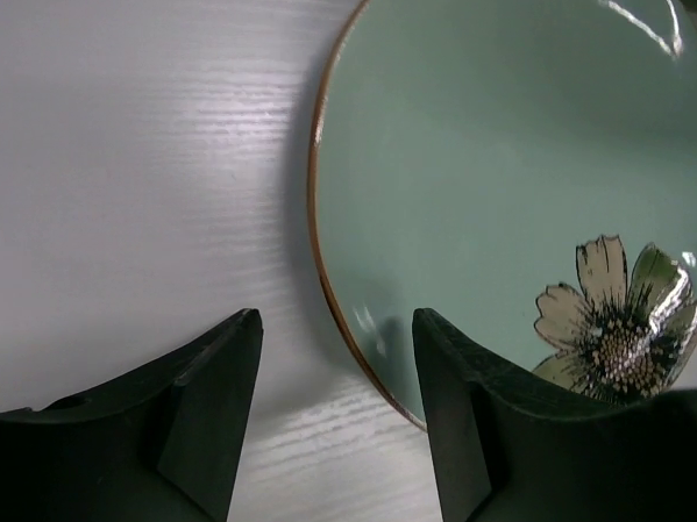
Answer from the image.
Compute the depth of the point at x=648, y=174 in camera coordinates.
About 19.9 cm.
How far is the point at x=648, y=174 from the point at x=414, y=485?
About 16.7 cm.
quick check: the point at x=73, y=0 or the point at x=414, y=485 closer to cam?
The point at x=73, y=0.
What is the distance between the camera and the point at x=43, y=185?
About 12.9 cm.
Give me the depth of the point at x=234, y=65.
About 14.7 cm.
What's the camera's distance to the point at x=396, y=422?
About 17.0 cm.
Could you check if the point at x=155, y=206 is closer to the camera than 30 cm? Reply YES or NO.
YES.
